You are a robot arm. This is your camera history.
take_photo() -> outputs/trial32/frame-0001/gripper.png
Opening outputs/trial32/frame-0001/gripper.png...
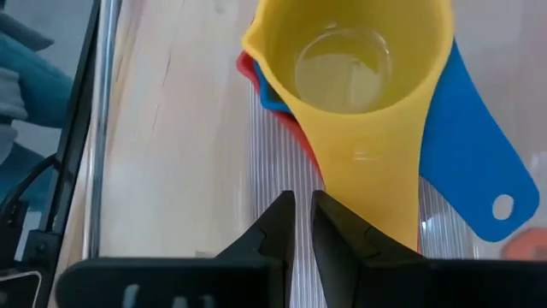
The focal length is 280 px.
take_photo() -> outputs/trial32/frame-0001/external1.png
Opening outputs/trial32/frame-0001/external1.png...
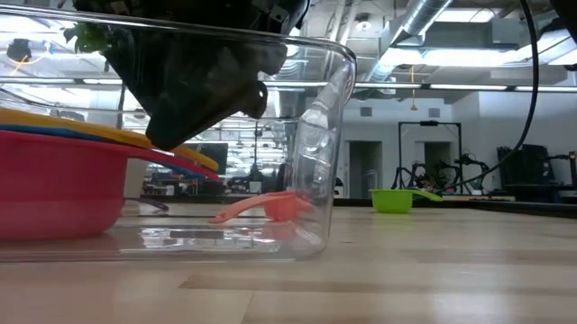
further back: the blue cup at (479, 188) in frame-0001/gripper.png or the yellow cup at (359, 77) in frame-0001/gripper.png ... the yellow cup
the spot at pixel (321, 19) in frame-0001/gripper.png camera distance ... 123 millimetres
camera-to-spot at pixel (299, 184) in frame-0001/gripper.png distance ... 170 millimetres
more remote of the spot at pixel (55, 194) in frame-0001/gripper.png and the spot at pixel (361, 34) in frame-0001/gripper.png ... the spot at pixel (55, 194) in frame-0001/gripper.png
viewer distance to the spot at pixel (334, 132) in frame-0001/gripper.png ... 102 millimetres
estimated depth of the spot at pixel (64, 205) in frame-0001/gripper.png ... 196 millimetres
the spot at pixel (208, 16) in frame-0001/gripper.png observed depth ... 199 millimetres
